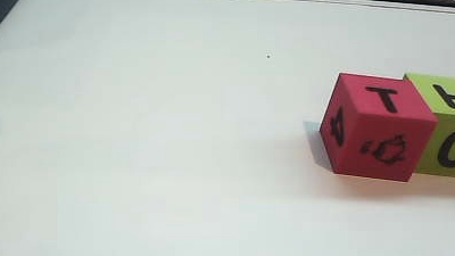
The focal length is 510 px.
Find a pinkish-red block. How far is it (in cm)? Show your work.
Location: (379, 122)
Endpoints: (323, 121), (431, 133)
Span in pixels = sqrt((431 - 323)**2 + (133 - 121)**2) = 109 px
Physical span ~ 7.1 cm
Depth = focal length * physical span / span in pixels = 510 * 7.1 / 109 = 33.2 cm
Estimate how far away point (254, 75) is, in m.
0.45
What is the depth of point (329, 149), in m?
0.36
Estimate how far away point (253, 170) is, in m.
0.34
